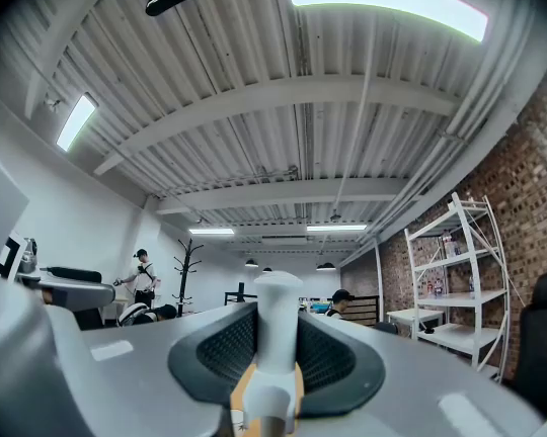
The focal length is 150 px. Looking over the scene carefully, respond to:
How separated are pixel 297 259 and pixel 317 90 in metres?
4.53

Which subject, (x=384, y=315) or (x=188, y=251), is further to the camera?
(x=384, y=315)

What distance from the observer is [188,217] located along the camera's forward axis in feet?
12.88

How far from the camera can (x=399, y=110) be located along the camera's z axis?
114.5 centimetres

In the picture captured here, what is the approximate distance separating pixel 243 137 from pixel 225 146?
294 millimetres

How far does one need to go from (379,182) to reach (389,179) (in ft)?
0.70

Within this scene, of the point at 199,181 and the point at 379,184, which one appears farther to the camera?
the point at 199,181

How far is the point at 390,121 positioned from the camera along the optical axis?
130.0cm

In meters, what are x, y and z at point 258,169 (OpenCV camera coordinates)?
(-0.226, -0.752, 2.287)

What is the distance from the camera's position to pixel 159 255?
10.075ft

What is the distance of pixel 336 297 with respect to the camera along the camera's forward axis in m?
1.45

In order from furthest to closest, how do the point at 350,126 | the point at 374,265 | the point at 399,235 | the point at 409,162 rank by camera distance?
the point at 374,265
the point at 399,235
the point at 409,162
the point at 350,126

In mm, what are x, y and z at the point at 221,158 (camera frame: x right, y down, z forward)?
(-751, -873, 2091)

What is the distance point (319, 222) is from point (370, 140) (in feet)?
8.27

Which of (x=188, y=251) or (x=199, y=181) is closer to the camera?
(x=188, y=251)

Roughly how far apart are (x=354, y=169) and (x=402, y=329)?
3.15 metres

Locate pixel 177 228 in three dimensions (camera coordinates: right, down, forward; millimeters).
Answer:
(-2532, 224, 3682)

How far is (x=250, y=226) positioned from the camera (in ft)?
14.38

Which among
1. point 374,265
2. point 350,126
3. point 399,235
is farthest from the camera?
point 374,265

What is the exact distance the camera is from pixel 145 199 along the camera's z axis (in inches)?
113.69

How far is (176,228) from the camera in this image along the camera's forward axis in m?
3.67

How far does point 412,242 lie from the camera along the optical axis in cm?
211.3

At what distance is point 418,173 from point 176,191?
405.4cm
